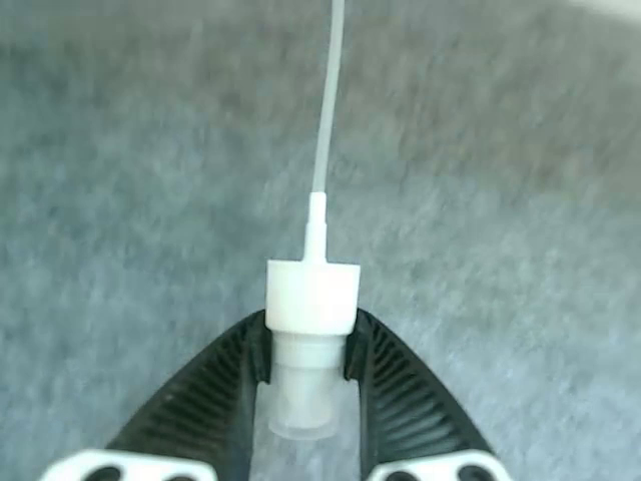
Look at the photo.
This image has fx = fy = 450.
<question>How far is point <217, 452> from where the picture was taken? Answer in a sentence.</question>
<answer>That's 80 millimetres.</answer>
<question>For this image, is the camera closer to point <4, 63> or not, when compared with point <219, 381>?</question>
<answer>no</answer>
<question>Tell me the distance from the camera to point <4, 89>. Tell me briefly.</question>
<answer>Roughly 168 millimetres from the viewpoint.</answer>
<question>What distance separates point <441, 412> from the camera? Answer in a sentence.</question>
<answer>Point <441, 412> sits about 91 millimetres away.</answer>
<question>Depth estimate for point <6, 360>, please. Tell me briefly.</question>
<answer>Around 149 millimetres.</answer>
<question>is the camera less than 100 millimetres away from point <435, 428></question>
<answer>yes</answer>
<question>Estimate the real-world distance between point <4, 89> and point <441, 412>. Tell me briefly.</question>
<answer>Estimated: 188 millimetres.</answer>
